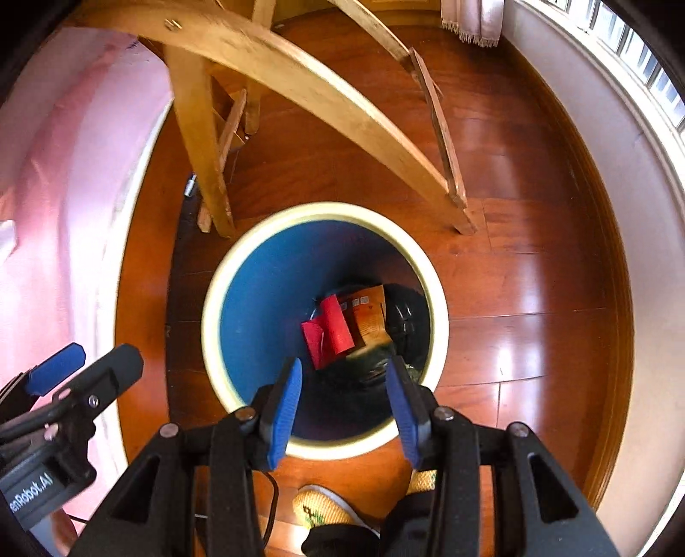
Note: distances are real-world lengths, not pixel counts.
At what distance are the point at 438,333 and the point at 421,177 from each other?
0.19 meters

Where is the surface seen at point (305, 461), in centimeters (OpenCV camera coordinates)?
(-7.5, 33.3, 44.4)

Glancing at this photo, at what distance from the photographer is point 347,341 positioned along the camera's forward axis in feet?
1.27

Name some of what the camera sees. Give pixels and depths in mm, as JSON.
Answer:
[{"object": "red wrapper", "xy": [333, 330], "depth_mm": 391}, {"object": "bin", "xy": [325, 209], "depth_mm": 246}]

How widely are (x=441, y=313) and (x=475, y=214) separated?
1.119 feet

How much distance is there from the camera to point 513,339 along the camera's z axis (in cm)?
40.0

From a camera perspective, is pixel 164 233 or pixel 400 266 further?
pixel 164 233

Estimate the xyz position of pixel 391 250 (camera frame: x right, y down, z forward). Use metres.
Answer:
(0.049, -0.046, 0.260)

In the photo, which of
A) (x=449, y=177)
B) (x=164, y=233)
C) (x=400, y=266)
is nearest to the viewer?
(x=400, y=266)

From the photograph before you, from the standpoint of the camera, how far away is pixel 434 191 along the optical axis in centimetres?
31.3

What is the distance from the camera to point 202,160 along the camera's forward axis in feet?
0.83

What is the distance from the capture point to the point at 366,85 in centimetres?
54.4

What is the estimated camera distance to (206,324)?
0.25 m

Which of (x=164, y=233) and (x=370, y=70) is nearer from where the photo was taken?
(x=164, y=233)

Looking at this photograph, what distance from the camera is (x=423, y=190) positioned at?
31.2 cm

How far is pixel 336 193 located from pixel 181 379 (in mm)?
552

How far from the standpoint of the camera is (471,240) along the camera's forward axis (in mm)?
442

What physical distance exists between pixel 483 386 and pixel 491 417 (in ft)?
0.22
